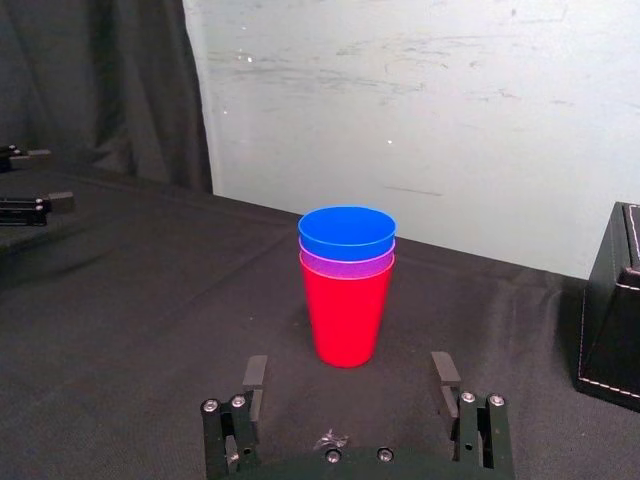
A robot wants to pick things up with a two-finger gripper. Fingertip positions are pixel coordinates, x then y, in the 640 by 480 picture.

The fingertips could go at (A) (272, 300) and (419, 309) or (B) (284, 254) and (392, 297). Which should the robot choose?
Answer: B

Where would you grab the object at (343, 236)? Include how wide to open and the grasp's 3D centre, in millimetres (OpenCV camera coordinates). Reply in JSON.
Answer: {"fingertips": [[283, 261], [409, 265]], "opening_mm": 83, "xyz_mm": [15, 12, 262]}

